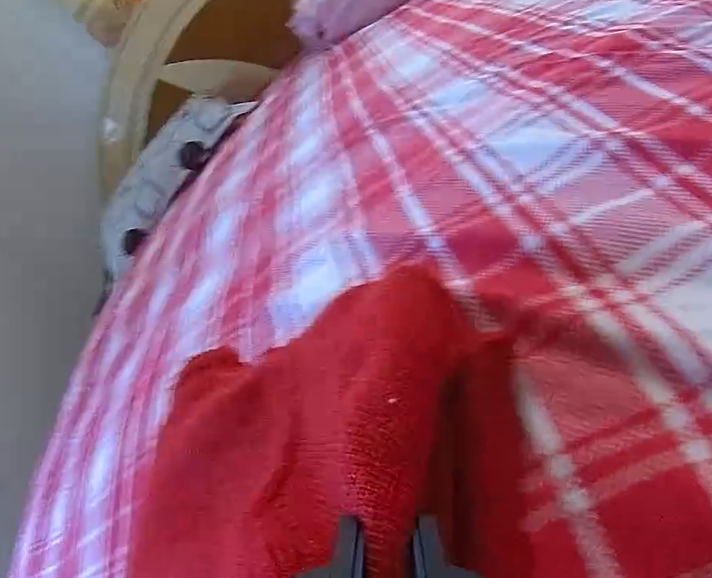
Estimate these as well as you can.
[request] Along the viewing direction, how far away is the spot at pixel (x=526, y=381) in cm? Use a full sentence.
[reply] From the lens, the spot at pixel (x=526, y=381) is about 17.0 cm away.
[request] Not the pixel distance, the real one: how far is the spot at pixel (x=574, y=107) from the spot at pixel (x=261, y=65) in cm? Use a full sentence.
[reply] The distance separating the spot at pixel (x=574, y=107) and the spot at pixel (x=261, y=65) is roughly 143.7 cm.
[request] Determine the additional camera distance of the spot at pixel (x=273, y=105) over the spot at pixel (x=574, y=107). Measure in cm. Use a full sentence.
[reply] The depth of the spot at pixel (x=273, y=105) minus the depth of the spot at pixel (x=574, y=107) comes out to 78.5 cm.
[request] Pick the nearer of the spot at pixel (x=261, y=65) and the spot at pixel (x=494, y=357). Use a full sentence.
[reply] Between the spot at pixel (x=261, y=65) and the spot at pixel (x=494, y=357), the one more in the foreground is the spot at pixel (x=494, y=357).
